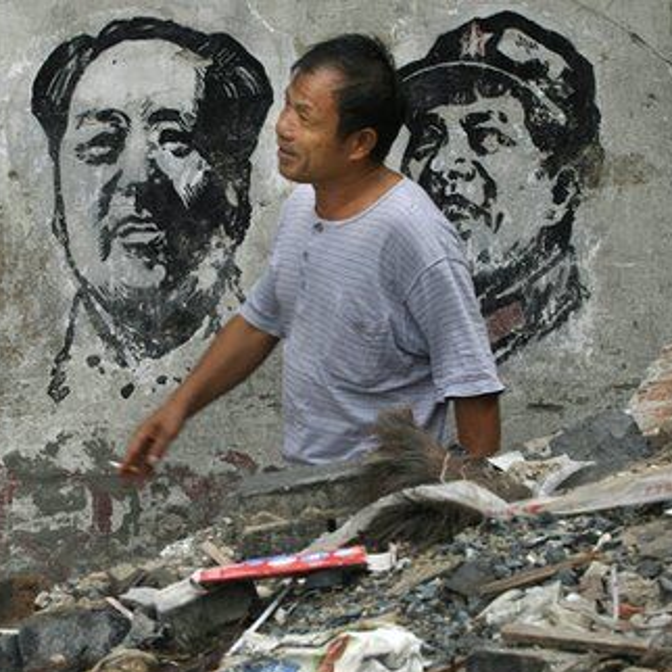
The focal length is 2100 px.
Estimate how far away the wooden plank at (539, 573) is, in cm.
471.9
